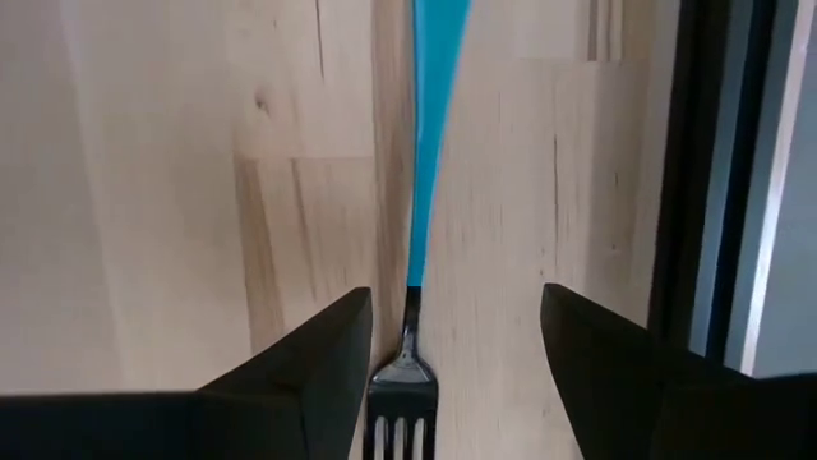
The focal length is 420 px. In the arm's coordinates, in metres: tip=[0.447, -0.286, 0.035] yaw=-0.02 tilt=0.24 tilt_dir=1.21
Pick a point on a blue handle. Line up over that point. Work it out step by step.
Blue handle: at (432, 114)
Going straight down, the gripper lands at: (442, 277)
Error right in the picture ≈ -0.004 m
Error up in the picture ≈ 0.052 m
Picture right, in the arm's axes = (cos(yaw), sin(yaw)) = (cos(-0.02), sin(-0.02)) = (1.000, -0.020)
Picture up, in the arm's axes = (-sin(yaw), cos(yaw)) = (0.020, 1.000)
Move = error right · picture right + error up · picture up = -0.004 · (1.000, -0.020) + 0.052 · (0.020, 1.000) = (-0.003, 0.052) m
Goal = tip + move = (0.447, -0.286) + (-0.003, 0.052) = (0.444, -0.234) m
Length of the move = √((-0.003)² + 0.052²) = 0.052 m
Lined up already (within 0.02 m)? 0.052 ≥ 0.02, so no
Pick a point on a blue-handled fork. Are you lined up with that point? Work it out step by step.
Blue-handled fork: at (404, 390)
Going straight down, the gripper lands at: (442, 277)
Error right in the picture ≈ -0.012 m
Error up in the picture ≈ -0.039 m
Picture right, in the arm's axes = (cos(yaw), sin(yaw)) = (cos(-0.02), sin(-0.02)) = (1.000, -0.020)
Picture up, in the arm's axes = (-sin(yaw), cos(yaw)) = (0.020, 1.000)
Move = error right · picture right + error up · picture up = -0.012 · (1.000, -0.020) + (-0.039) · (0.020, 1.000) = (-0.013, -0.039) m
Goal = tip + move = (0.447, -0.286) + (-0.013, -0.039) = (0.434, -0.325) m
Length of the move = √((-0.013)² + (-0.039)²) = 0.041 m
Lined up (within 0.02 m)? 0.041 ≥ 0.02, so no
